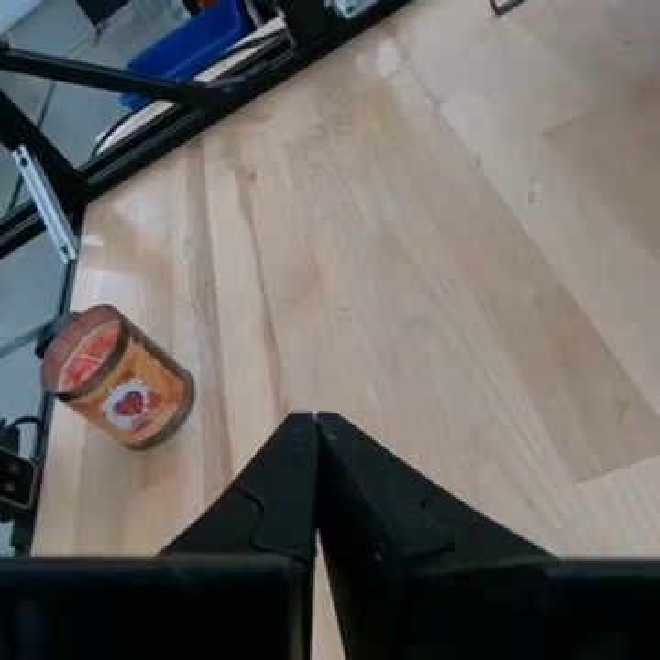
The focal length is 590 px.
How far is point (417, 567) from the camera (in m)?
0.055
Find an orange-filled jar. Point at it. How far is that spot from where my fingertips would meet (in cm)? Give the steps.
Where the fingertips would meet: at (310, 435), depth ≈ 10.9 cm
Orange-filled jar: at (112, 374), depth ≈ 40.4 cm
Ahead = object depth - fingertip depth = 40.4 - 10.9 = 29.5 cm
Right of the fingertips ≈ -10.6 cm
Down from the fingertips ≈ 0.9 cm
Straight-line distance = √(ahead² + right² + down²) = √(29.5² + (-10.6)² + 0.9²) = 31.4 cm
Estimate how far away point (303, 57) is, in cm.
68.2
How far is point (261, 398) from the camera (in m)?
0.426
